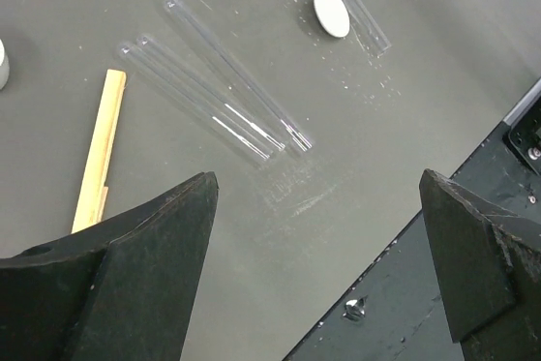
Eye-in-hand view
(1) If the wooden stick near (89, 213) is ranked as more distant from the camera than the small white round disc near (330, 8), is that ranking wrong or correct? Format: JSON
Solution: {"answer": "wrong"}
(2) Taking image rows numbered from the bottom, is the row of the wooden stick near (89, 213) minus the row of the small white round disc near (330, 8) positive or negative? Format: JSON
Solution: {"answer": "negative"}
(3) If the small white round disc near (330, 8) and the wooden stick near (89, 213) were packed into a tray keeping their left-to-right order from the photo, which end would the wooden stick near (89, 213) go in, left or right? Format: JSON
Solution: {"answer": "left"}
(4) Suppose a cable pulls the wooden stick near (89, 213) and the small white round disc near (330, 8) toward the lens at the same speed. Does the small white round disc near (330, 8) arrive first? Format: JSON
Solution: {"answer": "no"}
(5) After a 90-degree clockwise rotation of the image, is the wooden stick near (89, 213) positioned above or below the small white round disc near (330, 8)? Format: JSON
Solution: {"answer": "above"}
(6) Would the wooden stick near (89, 213) have a bigger row number than the small white round disc near (330, 8) in an image array where row 0 is the top? Format: JSON
Solution: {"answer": "yes"}
